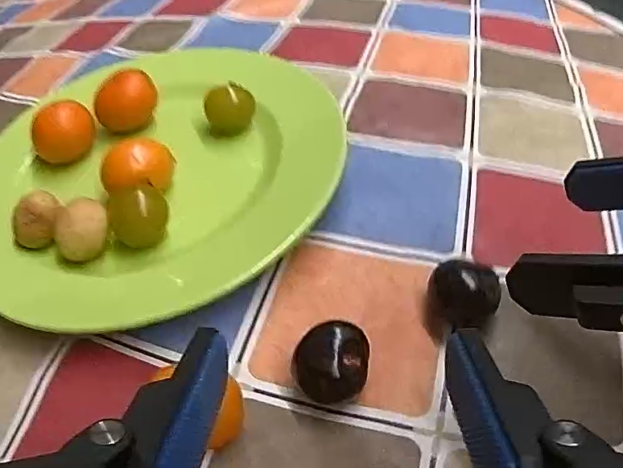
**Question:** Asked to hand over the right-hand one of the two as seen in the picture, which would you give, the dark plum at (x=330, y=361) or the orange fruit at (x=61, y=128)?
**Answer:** the dark plum

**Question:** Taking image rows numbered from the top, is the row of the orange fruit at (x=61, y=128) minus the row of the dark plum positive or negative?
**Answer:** negative

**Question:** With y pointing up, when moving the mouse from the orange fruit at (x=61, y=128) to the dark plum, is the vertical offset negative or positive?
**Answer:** negative

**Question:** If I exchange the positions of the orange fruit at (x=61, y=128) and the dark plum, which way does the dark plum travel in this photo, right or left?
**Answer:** left

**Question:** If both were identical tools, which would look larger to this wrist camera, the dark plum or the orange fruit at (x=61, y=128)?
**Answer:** the dark plum

